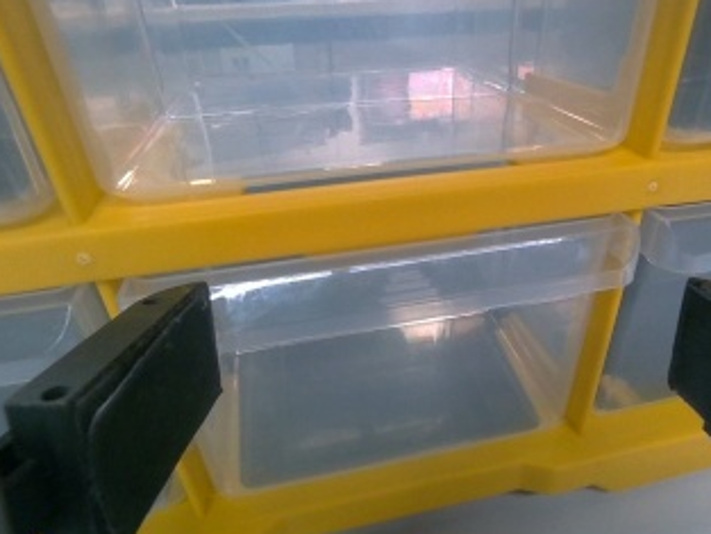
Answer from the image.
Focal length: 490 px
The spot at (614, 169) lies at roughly 0.11 m from the camera.
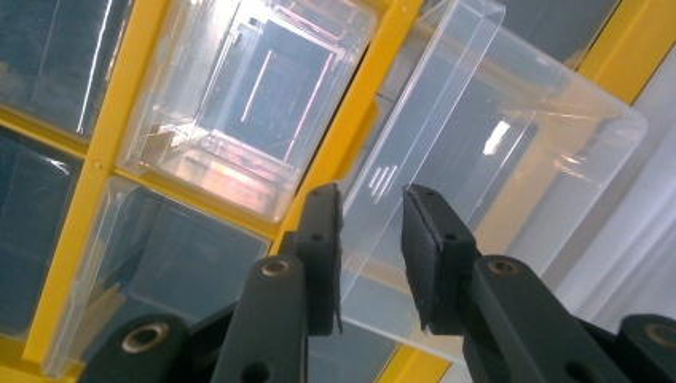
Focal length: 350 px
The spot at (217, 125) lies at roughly 0.17 m from the camera.
